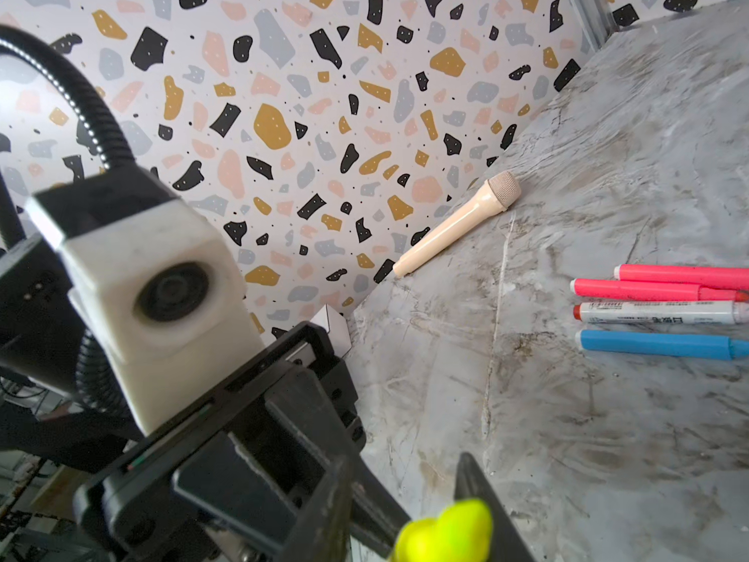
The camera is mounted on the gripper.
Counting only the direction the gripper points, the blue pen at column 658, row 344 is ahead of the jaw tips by 5.5 inches.
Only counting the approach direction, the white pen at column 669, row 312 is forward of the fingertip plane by 6.0 inches.
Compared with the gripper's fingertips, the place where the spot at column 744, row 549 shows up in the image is lower.
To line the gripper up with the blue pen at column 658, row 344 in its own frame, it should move 7.3 inches right and 2.4 inches down.
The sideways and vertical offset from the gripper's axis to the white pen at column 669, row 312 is 7.7 inches right and 1.7 inches down.
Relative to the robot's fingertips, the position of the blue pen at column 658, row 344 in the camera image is higher.
